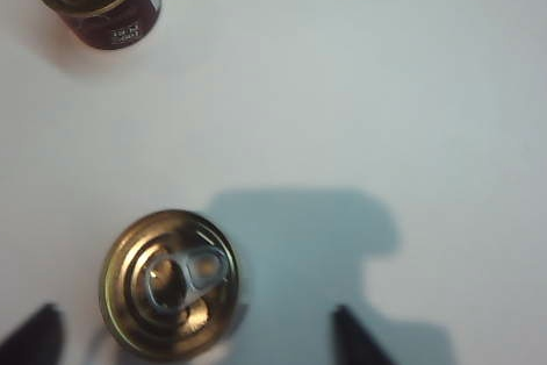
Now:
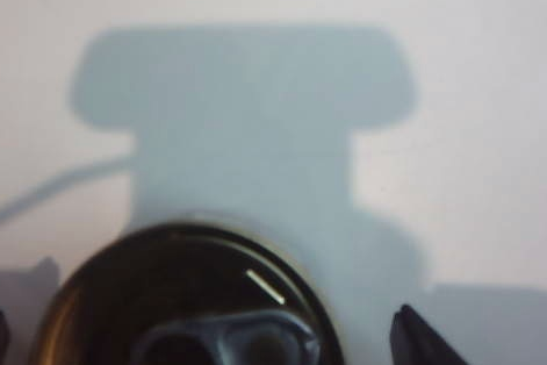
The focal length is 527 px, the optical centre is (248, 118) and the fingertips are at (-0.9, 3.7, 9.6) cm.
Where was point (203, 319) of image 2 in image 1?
[178, 253]
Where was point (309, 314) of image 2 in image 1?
[224, 248]
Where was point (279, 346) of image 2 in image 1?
[211, 262]
